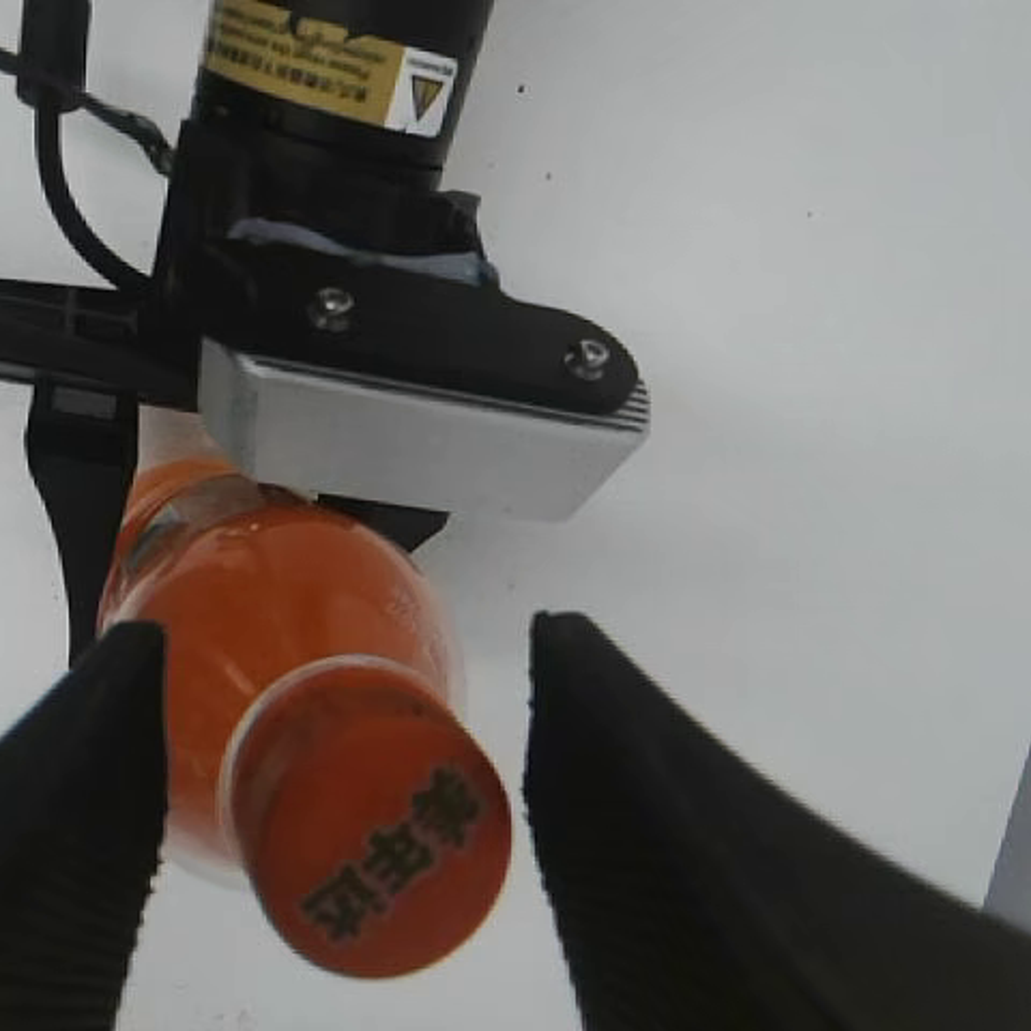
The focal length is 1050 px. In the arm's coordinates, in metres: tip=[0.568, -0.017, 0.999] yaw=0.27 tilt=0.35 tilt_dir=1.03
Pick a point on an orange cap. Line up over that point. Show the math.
Orange cap: pixel (372, 840)
Where the gripper would land: (355, 699)
Gap right in the image ~ -0.002 m
Gap up in the image ~ -0.011 m
Image right, in the arm's axes = (cos(yaw), sin(yaw)) = (cos(0.27), sin(0.27)) = (0.964, 0.267)
Image up, in the arm's axes = (-sin(yaw), cos(yaw)) = (-0.267, 0.964)
Move = gap right * image right + gap up * image up = -0.002 * (0.964, 0.267) + (-0.011) * (-0.267, 0.964) = (0.001, -0.011) m
Goal = tip + move = (0.568, -0.017) + (0.001, -0.011) = (0.569, -0.028) m
Distance to move = sqrt(0.001**2 + (-0.011)**2) = 0.011 m
Lined up before the move (within 0.02 m)? 0.011 < 0.02, so yes
